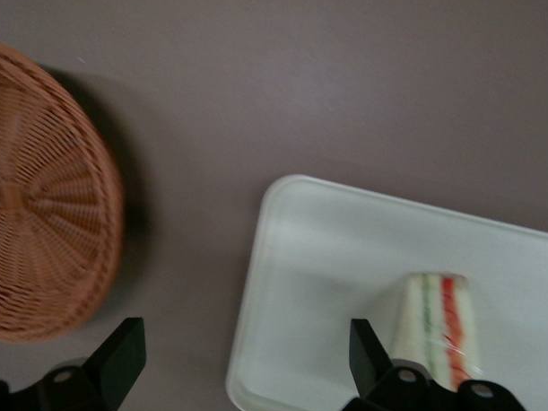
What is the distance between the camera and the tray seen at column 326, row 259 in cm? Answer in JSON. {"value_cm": 33.1}
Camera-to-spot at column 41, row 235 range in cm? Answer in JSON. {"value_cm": 37.2}
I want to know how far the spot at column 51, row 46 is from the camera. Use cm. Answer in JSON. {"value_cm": 34.3}
